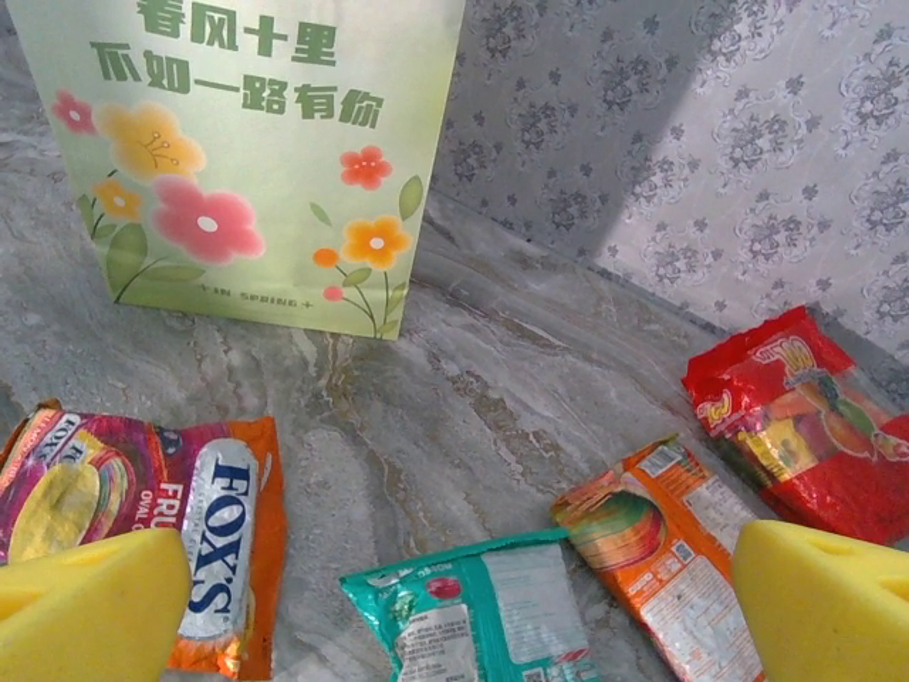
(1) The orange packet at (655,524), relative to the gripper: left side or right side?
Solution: right
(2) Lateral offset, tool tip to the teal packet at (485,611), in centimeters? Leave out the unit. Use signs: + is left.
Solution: -1.4
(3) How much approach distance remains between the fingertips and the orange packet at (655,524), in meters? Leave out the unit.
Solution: 0.195
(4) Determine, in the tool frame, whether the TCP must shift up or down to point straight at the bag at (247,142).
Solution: up
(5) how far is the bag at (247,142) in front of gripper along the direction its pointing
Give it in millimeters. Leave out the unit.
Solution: 242
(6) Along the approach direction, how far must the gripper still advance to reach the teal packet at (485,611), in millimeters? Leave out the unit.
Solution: 123
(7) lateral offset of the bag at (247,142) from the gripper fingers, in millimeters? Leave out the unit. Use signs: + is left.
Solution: 111
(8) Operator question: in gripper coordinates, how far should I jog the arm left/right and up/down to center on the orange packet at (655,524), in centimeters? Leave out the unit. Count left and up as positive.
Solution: (-12.5, -18.0)
